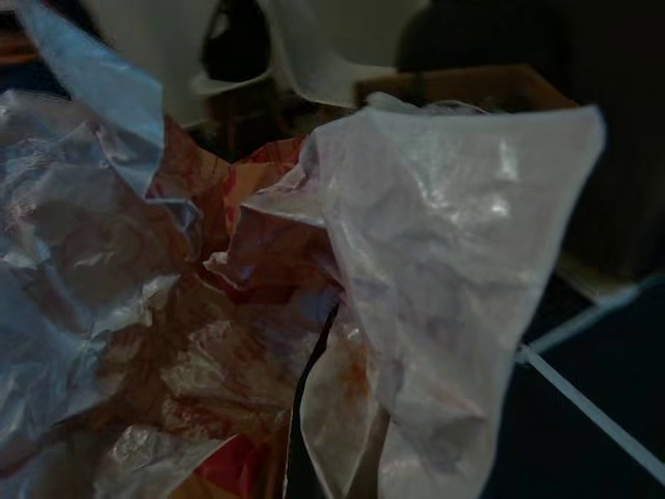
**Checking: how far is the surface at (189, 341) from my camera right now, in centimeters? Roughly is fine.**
13 cm

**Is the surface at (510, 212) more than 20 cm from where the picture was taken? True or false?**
false

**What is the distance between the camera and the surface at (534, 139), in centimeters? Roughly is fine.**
8 cm

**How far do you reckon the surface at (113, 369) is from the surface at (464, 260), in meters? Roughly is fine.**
0.10 m

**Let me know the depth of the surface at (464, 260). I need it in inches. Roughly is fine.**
3 in

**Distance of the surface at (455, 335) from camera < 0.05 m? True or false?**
false

